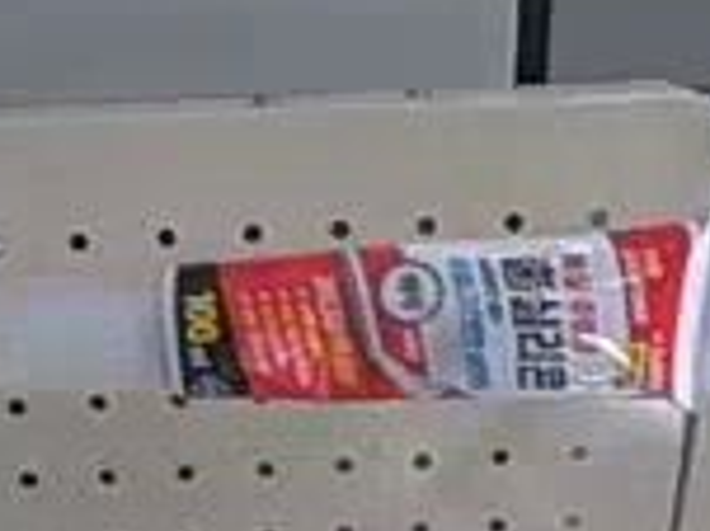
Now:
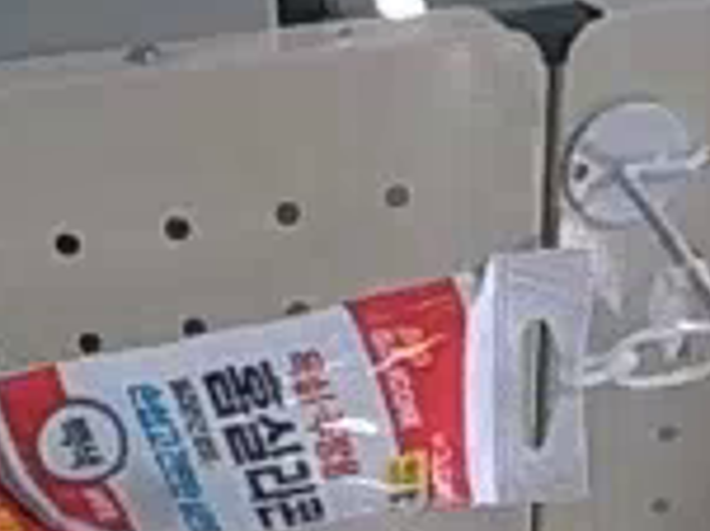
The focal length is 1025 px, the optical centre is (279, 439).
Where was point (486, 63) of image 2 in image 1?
[680, 118]
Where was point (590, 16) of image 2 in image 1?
out of view
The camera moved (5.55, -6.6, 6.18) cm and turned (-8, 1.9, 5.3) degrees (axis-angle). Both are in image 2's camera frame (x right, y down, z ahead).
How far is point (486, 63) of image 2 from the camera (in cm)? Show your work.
Same point in image 1: (680, 118)
Lens distortion: small
With the camera's turn undone = (680, 118) rotated by (8, -1.9, -5.3) degrees = (624, -79)
Disparity in y = -79 - 63 = -142 px
Pixels from centre = -79 - 439 = -518 px
Depth = (focal length * move down - pixels from centre * move ahead) / disparity = (1025 * (-6.6) - (-518) * 6.18) / (-142) = (-6765 - (-3201.24)) / (-142) = -3563.76 / (-142) = 25.1 cm
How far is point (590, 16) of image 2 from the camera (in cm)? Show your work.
Same point in image 1: out of view, so can't triangulate
Depth by eye: about 25.3 cm
